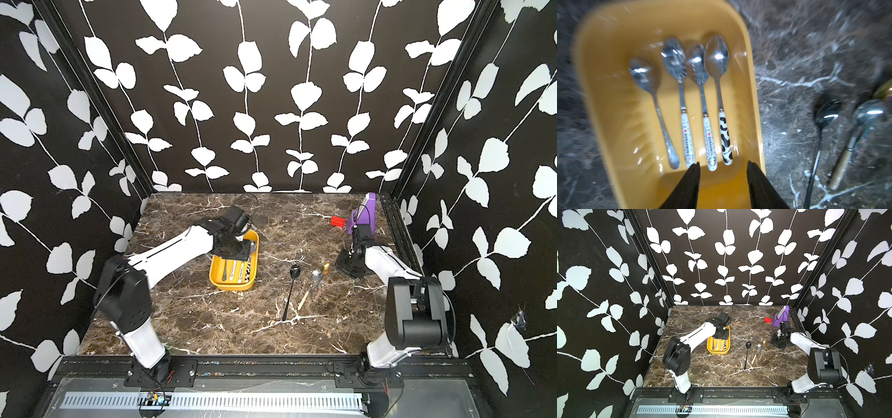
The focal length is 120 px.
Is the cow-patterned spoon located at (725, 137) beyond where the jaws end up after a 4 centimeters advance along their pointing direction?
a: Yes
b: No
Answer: a
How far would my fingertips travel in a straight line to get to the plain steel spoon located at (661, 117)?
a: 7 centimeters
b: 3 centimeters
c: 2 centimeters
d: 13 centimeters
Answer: d
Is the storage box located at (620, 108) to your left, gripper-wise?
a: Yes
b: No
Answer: a
